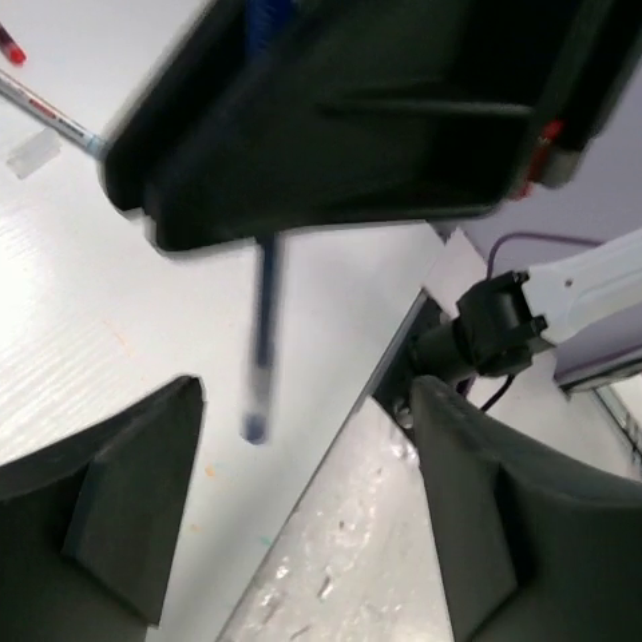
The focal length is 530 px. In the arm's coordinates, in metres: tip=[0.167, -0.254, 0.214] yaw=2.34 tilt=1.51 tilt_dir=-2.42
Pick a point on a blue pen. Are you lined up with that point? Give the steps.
Blue pen: pixel (258, 30)
Going straight down, the gripper lands at: (64, 524)
Offset right in the image ≈ -0.063 m, after correcting for the viewing angle (in raw pixels, the point is right of the landing spot)
Offset up in the image ≈ 0.012 m
Image right, in the arm's axes = (cos(yaw), sin(yaw)) = (cos(2.34), sin(2.34)) = (-0.696, 0.718)
Image up, in the arm's axes = (-sin(yaw), cos(yaw)) = (-0.718, -0.696)
Move = offset right × image right + offset up × image up = -0.063 × (-0.696, 0.718) + 0.012 × (-0.718, -0.696) = (0.035, -0.054) m
Goal = tip + move = (0.167, -0.254) + (0.035, -0.054) = (0.202, -0.308) m
Distance to move = √(0.035² + (-0.054)²) = 0.064 m
Lined up (within 0.02 m)? 0.064 ≥ 0.02, so no
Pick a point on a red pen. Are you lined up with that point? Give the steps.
Red pen: pixel (11, 52)
Going straight down, the gripper lands at: (64, 524)
Offset right in the image ≈ -0.126 m
Offset up in the image ≈ 0.300 m
Image right, in the arm's axes = (cos(yaw), sin(yaw)) = (cos(2.34), sin(2.34)) = (-0.696, 0.718)
Image up, in the arm's axes = (-sin(yaw), cos(yaw)) = (-0.718, -0.696)
Move = offset right × image right + offset up × image up = -0.126 × (-0.696, 0.718) + 0.300 × (-0.718, -0.696) = (-0.128, -0.299) m
Goal = tip + move = (0.167, -0.254) + (-0.128, -0.299) = (0.039, -0.553) m
Distance to move = √((-0.128)² + (-0.299)²) = 0.325 m
Lined up (within 0.02 m)? 0.325 ≥ 0.02, so no
